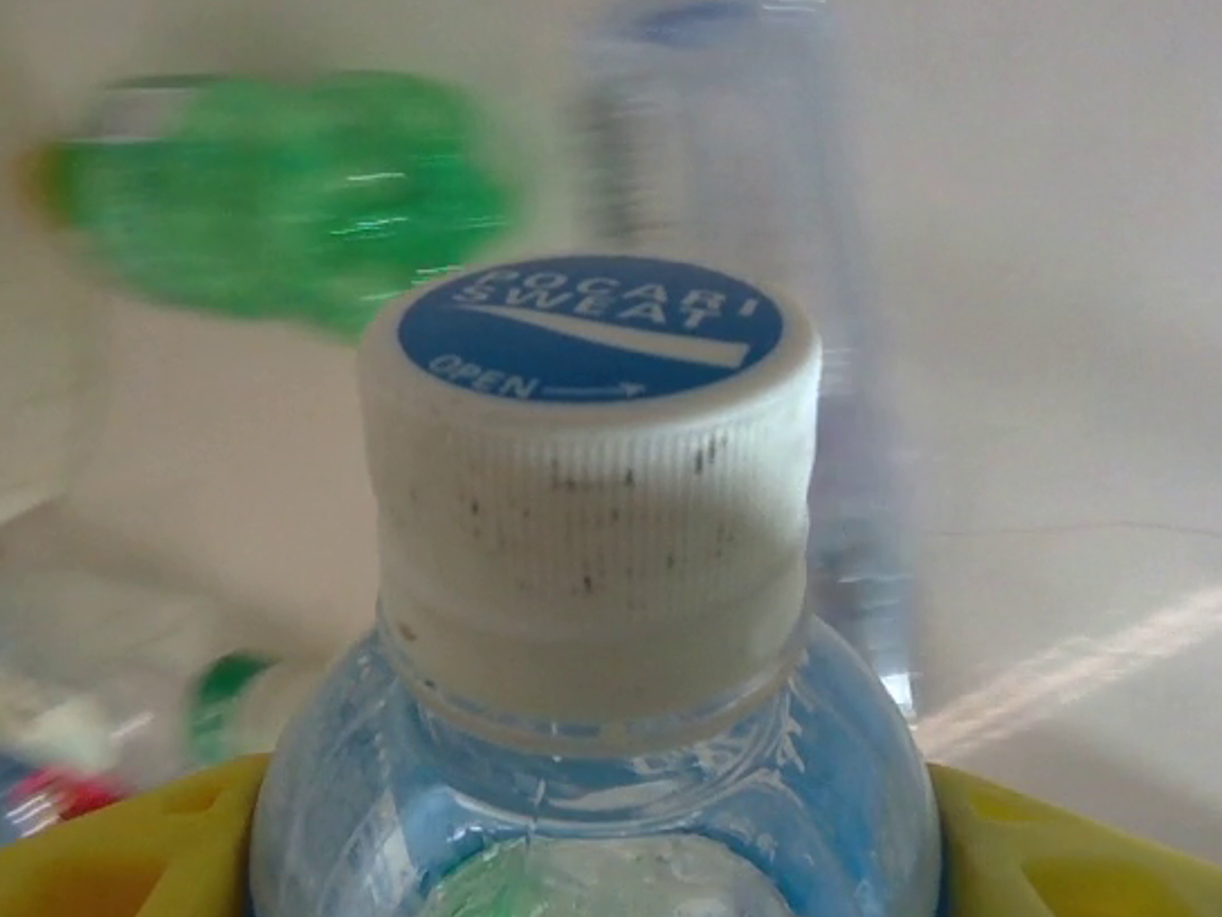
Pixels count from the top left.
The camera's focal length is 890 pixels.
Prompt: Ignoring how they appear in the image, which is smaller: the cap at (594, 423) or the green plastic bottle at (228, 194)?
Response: The cap.

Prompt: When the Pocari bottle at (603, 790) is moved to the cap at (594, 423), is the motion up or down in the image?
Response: Up.

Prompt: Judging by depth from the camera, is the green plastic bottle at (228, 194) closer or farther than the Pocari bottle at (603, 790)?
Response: Farther.

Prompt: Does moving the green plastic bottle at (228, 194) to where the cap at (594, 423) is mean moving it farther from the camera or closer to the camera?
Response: Closer.

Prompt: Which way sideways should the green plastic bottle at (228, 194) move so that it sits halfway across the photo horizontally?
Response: Right.

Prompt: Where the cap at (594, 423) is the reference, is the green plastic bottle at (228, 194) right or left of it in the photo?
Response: Left.

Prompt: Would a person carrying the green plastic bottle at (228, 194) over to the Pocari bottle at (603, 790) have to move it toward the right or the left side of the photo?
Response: Right.

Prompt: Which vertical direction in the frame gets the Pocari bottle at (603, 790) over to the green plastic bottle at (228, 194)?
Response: Up.

